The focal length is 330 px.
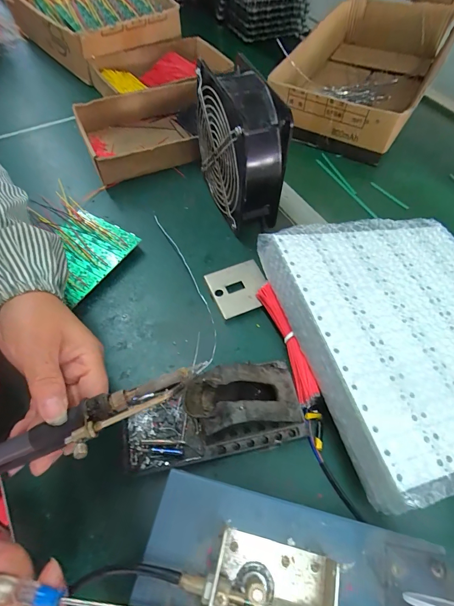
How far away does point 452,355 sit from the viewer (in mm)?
278

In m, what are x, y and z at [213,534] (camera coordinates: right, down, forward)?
(-0.008, 0.141, 0.195)

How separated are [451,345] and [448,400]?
0.186ft

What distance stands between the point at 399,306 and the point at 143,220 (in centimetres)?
32.6

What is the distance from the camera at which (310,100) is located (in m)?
0.492

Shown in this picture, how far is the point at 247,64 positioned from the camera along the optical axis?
36.2 centimetres

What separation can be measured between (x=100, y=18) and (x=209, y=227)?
0.488 m

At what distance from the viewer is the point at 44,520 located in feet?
0.853

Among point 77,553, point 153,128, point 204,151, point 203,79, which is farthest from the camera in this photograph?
point 153,128

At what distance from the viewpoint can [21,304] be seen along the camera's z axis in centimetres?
24.2

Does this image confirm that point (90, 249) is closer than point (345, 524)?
No

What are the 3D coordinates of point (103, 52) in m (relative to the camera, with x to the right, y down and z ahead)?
(-0.225, -0.457, 0.612)

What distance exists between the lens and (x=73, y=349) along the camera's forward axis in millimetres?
240

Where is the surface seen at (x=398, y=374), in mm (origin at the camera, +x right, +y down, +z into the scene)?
(138, 58, 260)

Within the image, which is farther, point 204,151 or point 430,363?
point 204,151

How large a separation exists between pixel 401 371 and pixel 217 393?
0.150 m

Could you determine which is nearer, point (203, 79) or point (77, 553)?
point (77, 553)

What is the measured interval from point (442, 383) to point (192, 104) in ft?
1.776

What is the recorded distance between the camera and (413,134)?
55.9 cm

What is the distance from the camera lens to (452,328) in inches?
11.71

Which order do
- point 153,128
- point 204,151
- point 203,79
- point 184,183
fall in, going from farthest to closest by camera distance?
point 153,128 > point 184,183 > point 204,151 > point 203,79

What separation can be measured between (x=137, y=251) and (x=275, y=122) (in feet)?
0.701

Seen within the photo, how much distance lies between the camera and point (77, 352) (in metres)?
0.240
